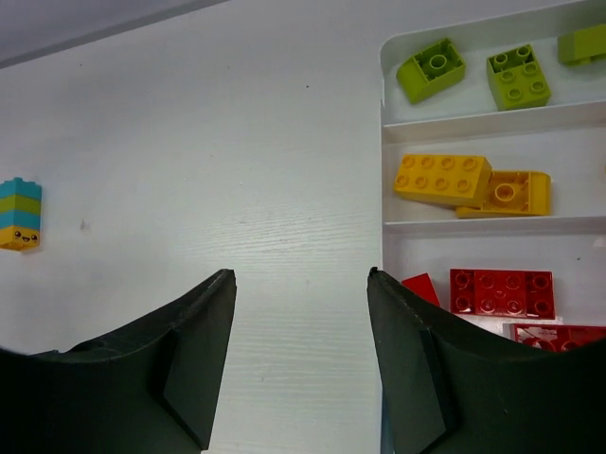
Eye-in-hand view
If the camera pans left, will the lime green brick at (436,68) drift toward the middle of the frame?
no
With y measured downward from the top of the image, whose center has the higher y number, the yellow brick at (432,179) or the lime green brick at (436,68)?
the yellow brick
